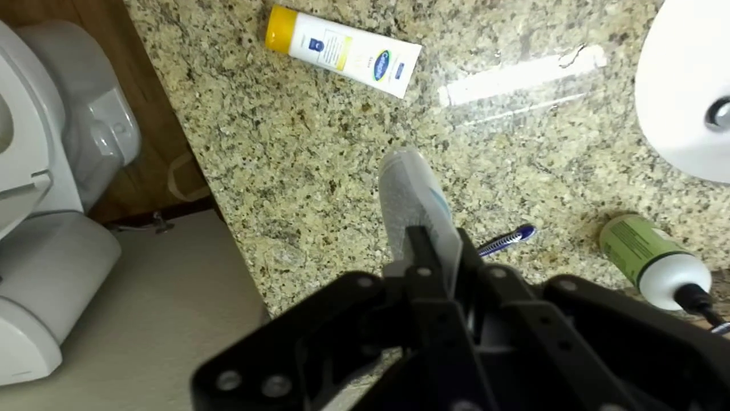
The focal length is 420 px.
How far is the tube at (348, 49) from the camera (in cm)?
44.8
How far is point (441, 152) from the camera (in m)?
0.518
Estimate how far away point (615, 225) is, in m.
0.540
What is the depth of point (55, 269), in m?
0.933
